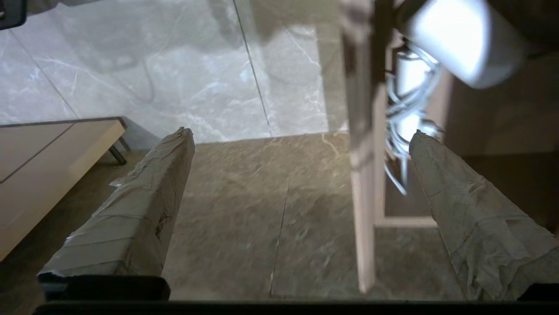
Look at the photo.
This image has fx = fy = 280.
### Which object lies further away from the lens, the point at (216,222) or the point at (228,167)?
The point at (228,167).

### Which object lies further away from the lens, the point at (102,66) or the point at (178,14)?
The point at (102,66).

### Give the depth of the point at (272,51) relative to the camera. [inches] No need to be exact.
26 inches.

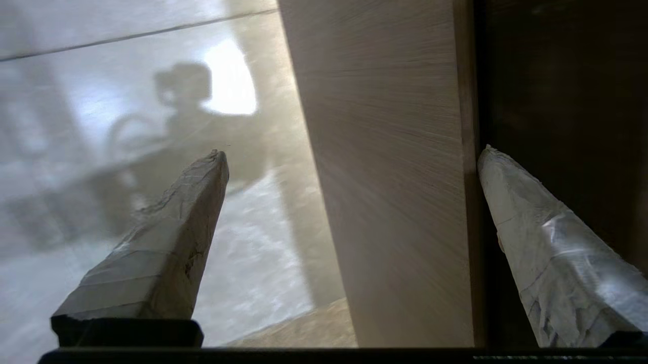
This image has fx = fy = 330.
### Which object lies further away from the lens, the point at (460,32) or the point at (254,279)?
The point at (254,279).

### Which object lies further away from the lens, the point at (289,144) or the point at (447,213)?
The point at (289,144).

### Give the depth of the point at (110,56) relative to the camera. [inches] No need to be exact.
18 inches.

